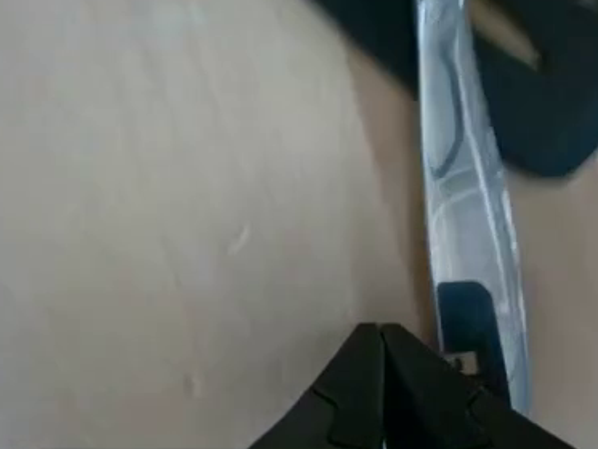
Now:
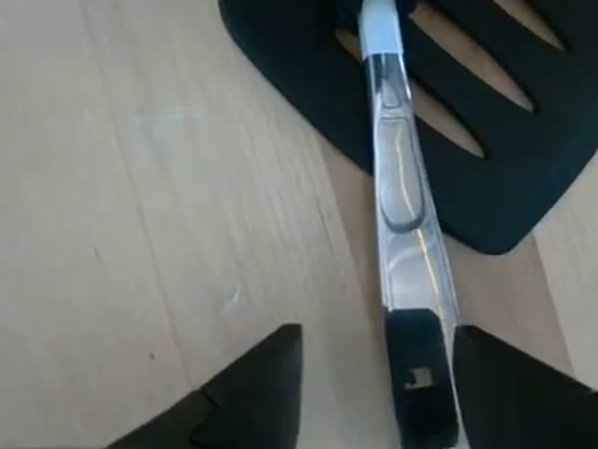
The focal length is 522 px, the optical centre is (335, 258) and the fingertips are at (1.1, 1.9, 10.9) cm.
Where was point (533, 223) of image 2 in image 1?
out of view
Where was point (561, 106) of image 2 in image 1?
out of view
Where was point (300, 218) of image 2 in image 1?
[320, 139]
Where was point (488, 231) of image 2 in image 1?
[543, 151]
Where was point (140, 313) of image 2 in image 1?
[134, 256]
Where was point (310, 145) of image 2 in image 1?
[331, 47]
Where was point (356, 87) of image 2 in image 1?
out of view
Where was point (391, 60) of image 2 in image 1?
out of view
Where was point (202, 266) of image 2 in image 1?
[205, 199]
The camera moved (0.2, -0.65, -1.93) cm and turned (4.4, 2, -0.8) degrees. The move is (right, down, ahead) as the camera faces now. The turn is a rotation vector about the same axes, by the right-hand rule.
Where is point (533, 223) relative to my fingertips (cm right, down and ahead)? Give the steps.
Match in image 1: out of view, so can't triangulate
Depth by eye ≈ 13.6 cm
Right of the camera = (x - centre x) × depth / focal length = (533 - 335) × 13.6 / 522 = 5.2 cm
Down from the camera = (y - centre y) × depth / focal length = (223 - 258) × 13.6 / 522 = -0.9 cm
Offset = (right, down, depth) - fingertips = (5.2, -0.9, 13.6) - (1.1, 1.9, 10.9) = (4.1, -2.8, 2.7) cm
Between the fingers? no
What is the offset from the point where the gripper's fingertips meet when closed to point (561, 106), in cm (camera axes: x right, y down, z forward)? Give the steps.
Match in image 1: out of view, so can't triangulate
Depth by eye ≈ 13.7 cm
Right of the camera = (x - centre x) × depth / focal length = (561 - 335) × 13.7 / 522 = 5.9 cm
Down from the camera = (y - centre y) × depth / focal length = (106 - 258) × 13.7 / 522 = -4.0 cm
Offset = (right, down, depth) - fingertips = (5.9, -4.0, 13.7) - (1.1, 1.9, 10.9) = (4.8, -5.9, 2.8) cm
Between the fingers? no
